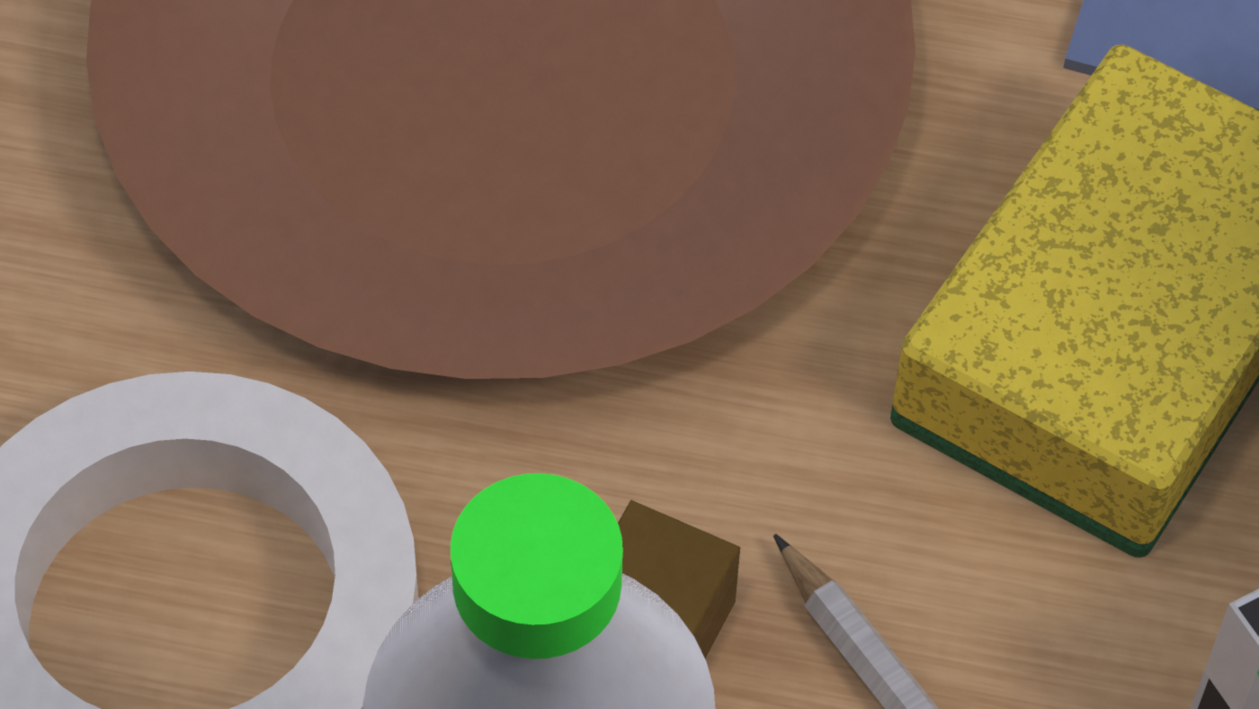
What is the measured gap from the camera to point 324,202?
2.805 feet

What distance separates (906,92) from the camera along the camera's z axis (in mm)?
854

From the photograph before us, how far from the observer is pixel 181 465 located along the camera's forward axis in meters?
0.804

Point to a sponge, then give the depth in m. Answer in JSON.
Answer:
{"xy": [1102, 309], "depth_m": 0.802}

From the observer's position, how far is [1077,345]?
2.612 ft

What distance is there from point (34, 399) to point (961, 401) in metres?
0.235

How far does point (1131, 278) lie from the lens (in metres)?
0.807

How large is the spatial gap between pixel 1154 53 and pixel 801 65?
97mm

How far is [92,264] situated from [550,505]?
31.0 centimetres

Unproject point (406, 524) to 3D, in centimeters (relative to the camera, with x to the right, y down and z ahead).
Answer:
(-5.4, 4.1, 78.2)

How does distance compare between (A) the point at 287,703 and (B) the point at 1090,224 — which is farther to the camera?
(B) the point at 1090,224

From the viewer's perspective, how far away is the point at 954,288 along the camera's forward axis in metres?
0.804

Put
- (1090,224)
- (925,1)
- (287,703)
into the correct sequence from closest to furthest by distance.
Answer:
(287,703)
(1090,224)
(925,1)

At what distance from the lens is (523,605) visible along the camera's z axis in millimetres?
559

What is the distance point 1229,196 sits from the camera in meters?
0.821

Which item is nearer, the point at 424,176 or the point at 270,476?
the point at 270,476

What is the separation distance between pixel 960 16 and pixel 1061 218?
0.101m

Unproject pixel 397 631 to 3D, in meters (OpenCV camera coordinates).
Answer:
(-0.044, 0.053, 0.620)
